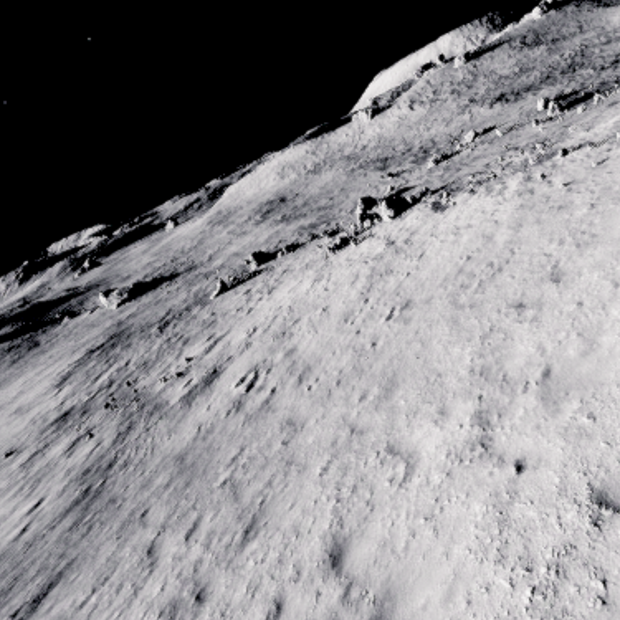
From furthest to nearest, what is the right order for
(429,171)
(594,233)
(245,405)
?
(429,171)
(245,405)
(594,233)

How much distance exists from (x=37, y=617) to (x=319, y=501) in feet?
23.4

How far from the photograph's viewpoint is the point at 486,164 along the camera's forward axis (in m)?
30.2

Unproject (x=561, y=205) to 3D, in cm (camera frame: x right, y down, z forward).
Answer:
(669, -272, 1383)

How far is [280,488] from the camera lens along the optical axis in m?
10.4

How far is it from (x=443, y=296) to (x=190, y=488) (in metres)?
8.05

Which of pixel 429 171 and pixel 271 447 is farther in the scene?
pixel 429 171

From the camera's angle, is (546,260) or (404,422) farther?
(546,260)

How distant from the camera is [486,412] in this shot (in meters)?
8.35

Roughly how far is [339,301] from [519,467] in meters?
13.4

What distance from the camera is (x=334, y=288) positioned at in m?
22.3

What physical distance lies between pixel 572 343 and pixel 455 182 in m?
23.1

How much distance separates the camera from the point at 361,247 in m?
27.7

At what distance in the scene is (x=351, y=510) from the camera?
843 cm

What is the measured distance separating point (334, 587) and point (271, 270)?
35.4 m

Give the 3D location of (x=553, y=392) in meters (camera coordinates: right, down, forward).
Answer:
(3.73, 1.27, 7.72)

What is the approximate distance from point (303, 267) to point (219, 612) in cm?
2700

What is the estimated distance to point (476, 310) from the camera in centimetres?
1185

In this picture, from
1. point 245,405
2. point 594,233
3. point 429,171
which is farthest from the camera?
point 429,171

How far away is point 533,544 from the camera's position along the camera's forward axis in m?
5.70

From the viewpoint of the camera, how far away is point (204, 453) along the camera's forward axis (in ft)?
46.9

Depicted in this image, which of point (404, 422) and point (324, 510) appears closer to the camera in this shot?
point (324, 510)

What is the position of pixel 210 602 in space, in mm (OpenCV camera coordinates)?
(-1632, 4874, 8514)
